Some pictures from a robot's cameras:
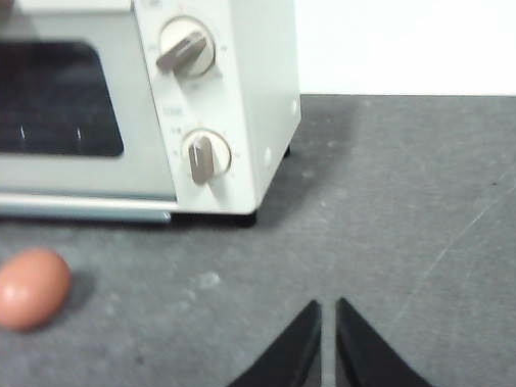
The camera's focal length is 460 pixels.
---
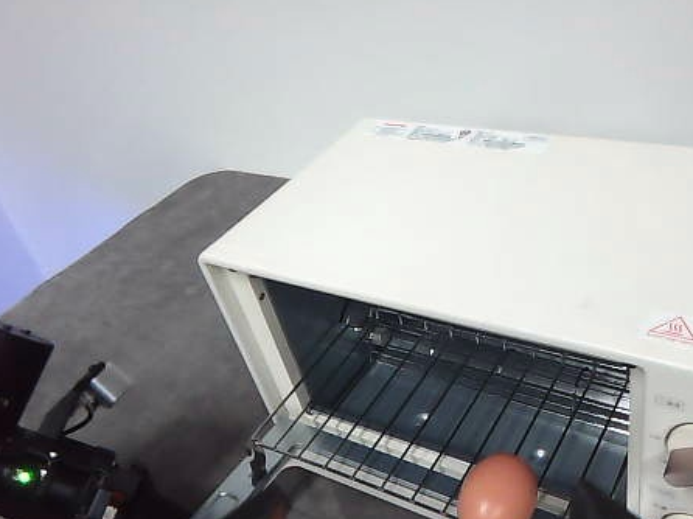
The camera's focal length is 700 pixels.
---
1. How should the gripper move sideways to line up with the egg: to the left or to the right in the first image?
left
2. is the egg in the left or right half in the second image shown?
right
